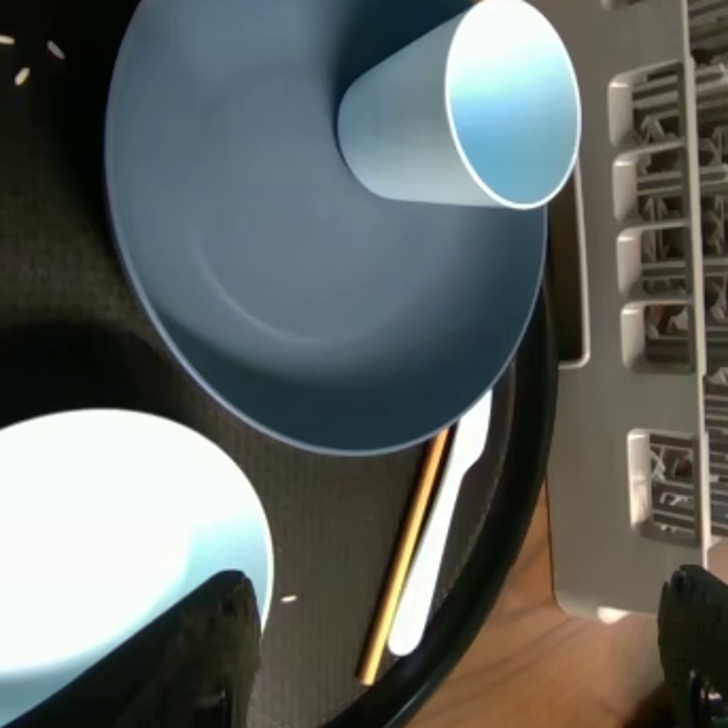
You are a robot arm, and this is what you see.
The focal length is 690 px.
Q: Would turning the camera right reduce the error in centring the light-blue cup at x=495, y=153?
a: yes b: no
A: a: yes
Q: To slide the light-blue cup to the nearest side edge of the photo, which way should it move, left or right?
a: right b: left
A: a: right
